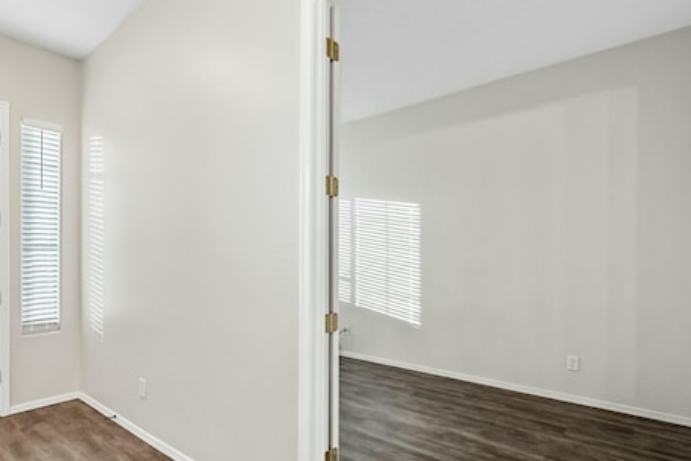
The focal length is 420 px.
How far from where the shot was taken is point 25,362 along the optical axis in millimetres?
3218

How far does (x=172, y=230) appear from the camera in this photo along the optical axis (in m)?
2.65

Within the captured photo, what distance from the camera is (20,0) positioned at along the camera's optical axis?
290 cm

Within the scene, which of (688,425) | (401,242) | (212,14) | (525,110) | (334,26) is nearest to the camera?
(334,26)

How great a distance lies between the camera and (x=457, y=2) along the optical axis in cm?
307

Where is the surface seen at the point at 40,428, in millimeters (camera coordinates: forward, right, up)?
(2856, -2263, -1462)

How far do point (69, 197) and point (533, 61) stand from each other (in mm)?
4264

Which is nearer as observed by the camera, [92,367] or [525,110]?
[92,367]

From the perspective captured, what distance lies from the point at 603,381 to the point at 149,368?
11.9 feet

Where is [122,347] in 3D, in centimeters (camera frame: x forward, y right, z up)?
(306, -171, -90)

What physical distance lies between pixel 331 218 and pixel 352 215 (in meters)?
3.50

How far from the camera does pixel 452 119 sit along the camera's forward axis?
185 inches

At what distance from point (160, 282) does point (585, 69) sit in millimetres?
3875

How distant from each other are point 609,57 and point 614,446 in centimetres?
304

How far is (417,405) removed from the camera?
3624mm

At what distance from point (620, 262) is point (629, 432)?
4.34 ft

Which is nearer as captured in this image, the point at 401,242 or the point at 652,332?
the point at 652,332

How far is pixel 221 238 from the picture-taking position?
2311 mm

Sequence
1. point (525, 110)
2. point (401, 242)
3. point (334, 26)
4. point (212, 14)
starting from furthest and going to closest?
point (401, 242), point (525, 110), point (212, 14), point (334, 26)

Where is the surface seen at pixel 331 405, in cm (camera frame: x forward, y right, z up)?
(192, -7, -82)

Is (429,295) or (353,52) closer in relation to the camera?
(353,52)

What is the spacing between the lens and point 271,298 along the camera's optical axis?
203 cm

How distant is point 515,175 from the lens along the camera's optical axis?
14.0 ft
